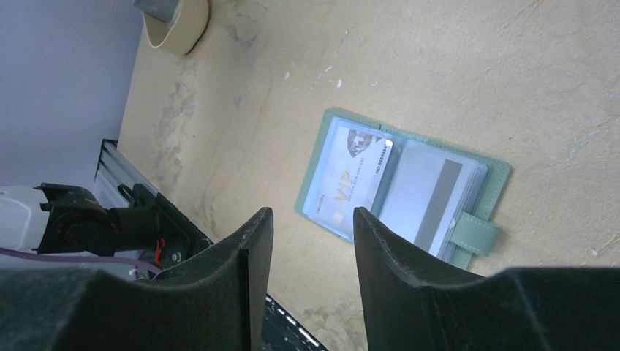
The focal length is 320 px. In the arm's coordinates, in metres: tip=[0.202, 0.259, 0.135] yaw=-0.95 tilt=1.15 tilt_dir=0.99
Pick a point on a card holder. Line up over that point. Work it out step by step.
Card holder: at (474, 233)
Where the gripper would land: (406, 215)
Offset right in the image: about 0.046 m
Offset up in the image: about -0.012 m
Image right, in the arm's axes = (cos(yaw), sin(yaw)) = (cos(-0.95), sin(-0.95)) = (0.582, -0.813)
Image up, in the arm's axes = (-sin(yaw), cos(yaw)) = (0.813, 0.582)
Move = offset right * image right + offset up * image up = 0.046 * (0.582, -0.813) + (-0.012) * (0.813, 0.582) = (0.017, -0.044) m
Goal = tip + move = (0.202, 0.259) + (0.017, -0.044) = (0.219, 0.215) m
Length of the move = sqrt(0.017^2 + (-0.044)^2) = 0.047 m
Lined up before moving (within 0.02 m)? 0.047 >= 0.02, so no
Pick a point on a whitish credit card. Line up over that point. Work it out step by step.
Whitish credit card: at (360, 150)
Where the gripper would land: (406, 215)
Offset right in the image: about -0.038 m
Offset up in the image: about 0.054 m
Image right, in the arm's axes = (cos(yaw), sin(yaw)) = (cos(-0.95), sin(-0.95)) = (0.582, -0.813)
Image up, in the arm's axes = (-sin(yaw), cos(yaw)) = (0.813, 0.582)
Move = offset right * image right + offset up * image up = -0.038 * (0.582, -0.813) + 0.054 * (0.813, 0.582) = (0.022, 0.062) m
Goal = tip + move = (0.202, 0.259) + (0.022, 0.062) = (0.224, 0.321) m
Length of the move = sqrt(0.022^2 + 0.062^2) = 0.066 m
Lined up before moving (within 0.02 m)? 0.066 >= 0.02, so no
